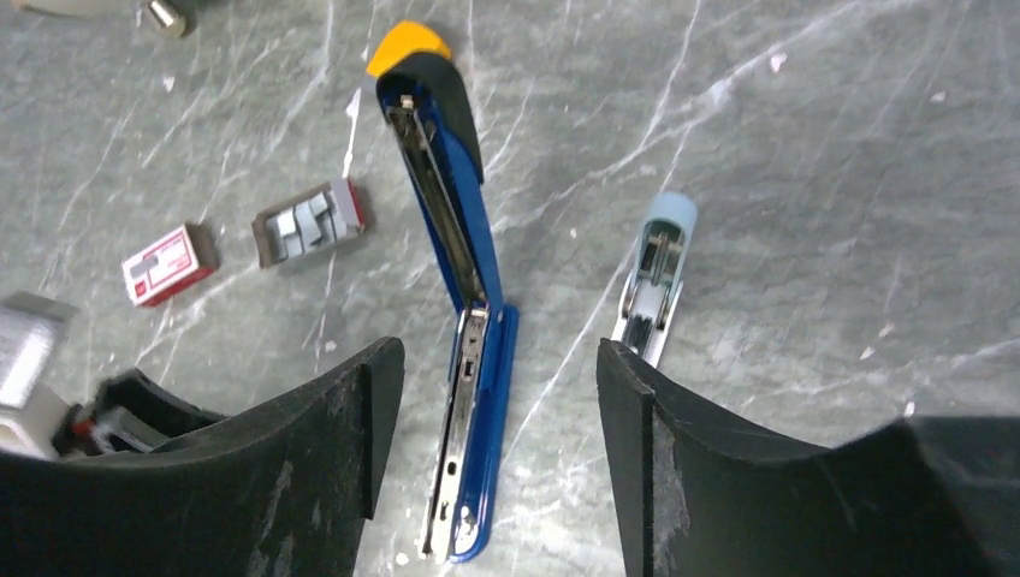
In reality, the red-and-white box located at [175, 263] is 1.6 inches wide.
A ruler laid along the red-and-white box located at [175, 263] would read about 2.9 inches.
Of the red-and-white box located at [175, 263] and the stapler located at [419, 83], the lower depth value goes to the stapler.
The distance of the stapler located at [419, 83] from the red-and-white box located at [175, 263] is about 11.5 inches.
